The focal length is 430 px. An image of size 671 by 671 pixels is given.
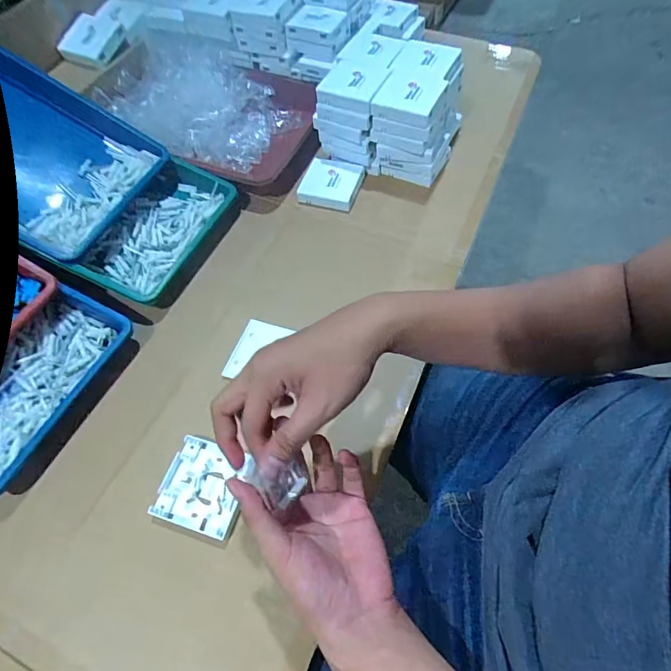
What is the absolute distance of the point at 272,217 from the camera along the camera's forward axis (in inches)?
26.18

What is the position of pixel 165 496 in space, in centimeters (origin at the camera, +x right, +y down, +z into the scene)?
(-17.6, 16.7, 44.7)

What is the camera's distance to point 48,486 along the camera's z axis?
0.466 meters

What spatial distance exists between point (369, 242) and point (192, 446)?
0.369 metres

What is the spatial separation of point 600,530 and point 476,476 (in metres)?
0.141

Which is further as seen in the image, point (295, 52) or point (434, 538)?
point (295, 52)

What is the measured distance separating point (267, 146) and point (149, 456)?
1.683ft

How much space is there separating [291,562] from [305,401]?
4.54 inches

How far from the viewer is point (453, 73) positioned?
63.8 cm

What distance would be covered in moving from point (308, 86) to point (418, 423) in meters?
0.589

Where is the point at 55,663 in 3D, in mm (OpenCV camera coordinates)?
(-254, 298, 392)

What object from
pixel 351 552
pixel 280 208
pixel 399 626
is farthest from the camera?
pixel 280 208

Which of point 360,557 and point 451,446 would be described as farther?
point 451,446

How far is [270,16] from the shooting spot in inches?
25.61

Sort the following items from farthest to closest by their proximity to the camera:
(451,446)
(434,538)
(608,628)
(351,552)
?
(451,446)
(434,538)
(351,552)
(608,628)

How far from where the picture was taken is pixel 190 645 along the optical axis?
396mm

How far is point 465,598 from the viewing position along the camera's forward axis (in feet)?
1.119

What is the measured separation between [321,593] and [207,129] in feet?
2.166

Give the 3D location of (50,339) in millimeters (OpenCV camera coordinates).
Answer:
(-350, 4, 531)

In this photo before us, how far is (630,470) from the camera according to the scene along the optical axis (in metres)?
0.260

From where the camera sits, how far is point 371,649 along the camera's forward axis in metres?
0.287

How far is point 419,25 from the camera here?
794 mm

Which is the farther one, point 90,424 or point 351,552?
point 90,424
